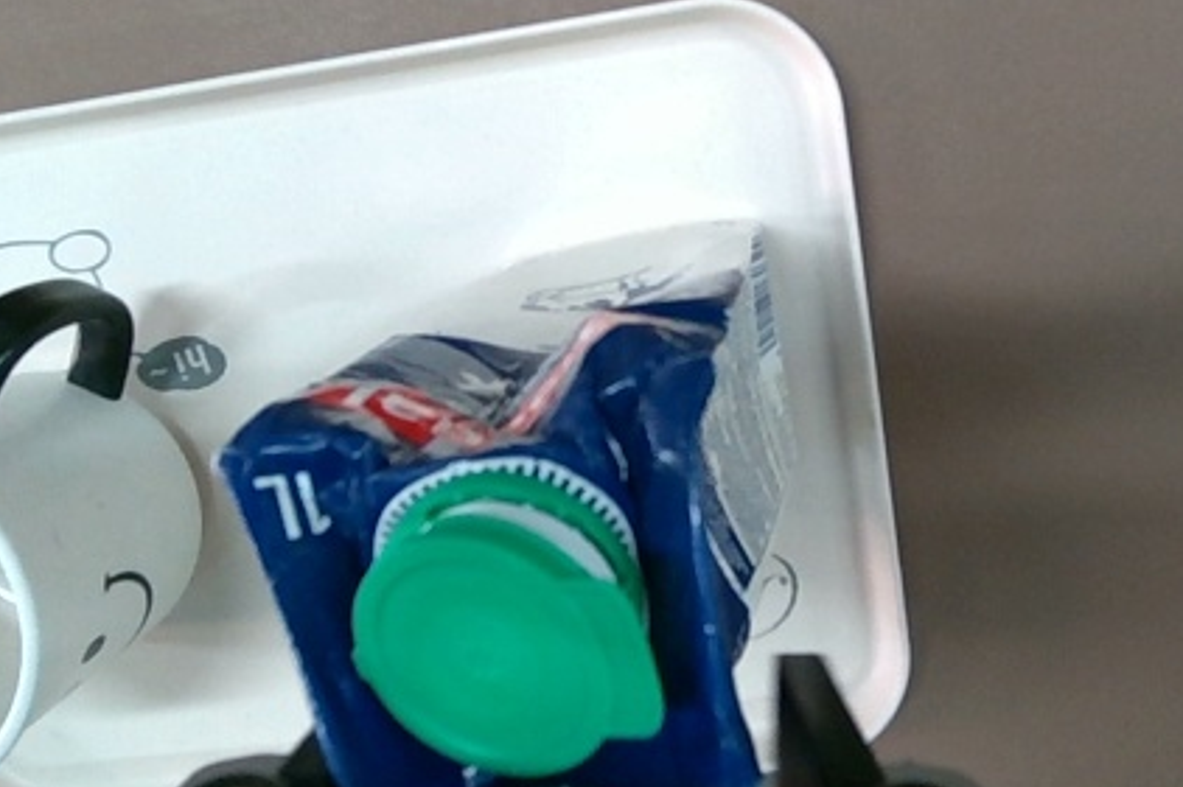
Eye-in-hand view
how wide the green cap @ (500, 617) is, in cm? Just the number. 2.7
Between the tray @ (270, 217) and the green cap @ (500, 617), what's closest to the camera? green cap
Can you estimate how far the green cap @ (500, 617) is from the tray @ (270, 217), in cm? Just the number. 24.5
